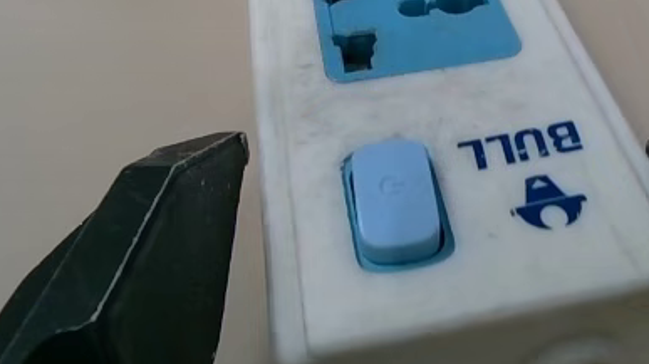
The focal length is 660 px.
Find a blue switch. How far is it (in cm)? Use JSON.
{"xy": [391, 187], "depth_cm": 8.4}
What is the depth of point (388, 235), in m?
0.079
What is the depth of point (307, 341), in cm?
7.3
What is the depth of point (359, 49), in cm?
11.0
